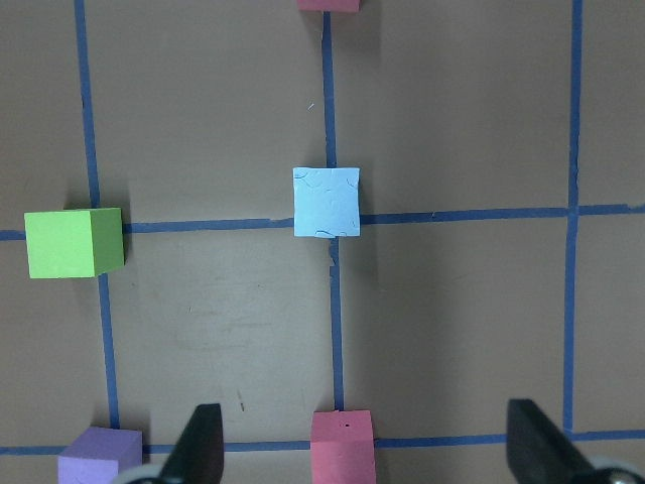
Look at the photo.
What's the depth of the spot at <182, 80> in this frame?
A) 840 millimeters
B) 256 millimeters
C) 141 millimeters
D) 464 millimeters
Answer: D
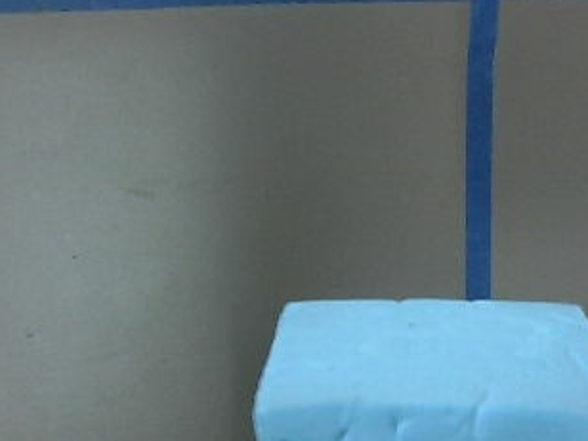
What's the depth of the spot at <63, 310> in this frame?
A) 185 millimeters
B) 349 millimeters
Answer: B
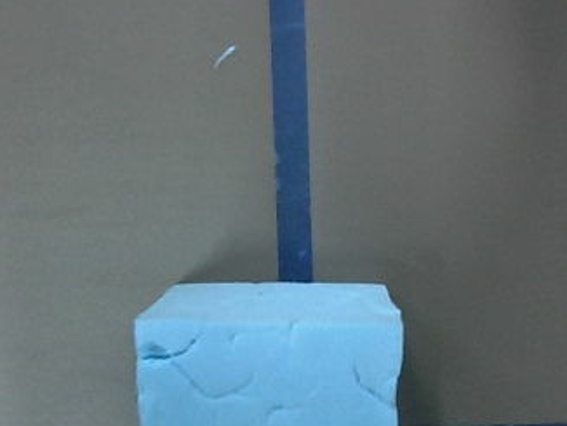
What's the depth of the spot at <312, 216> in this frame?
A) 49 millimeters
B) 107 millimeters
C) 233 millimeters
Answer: C
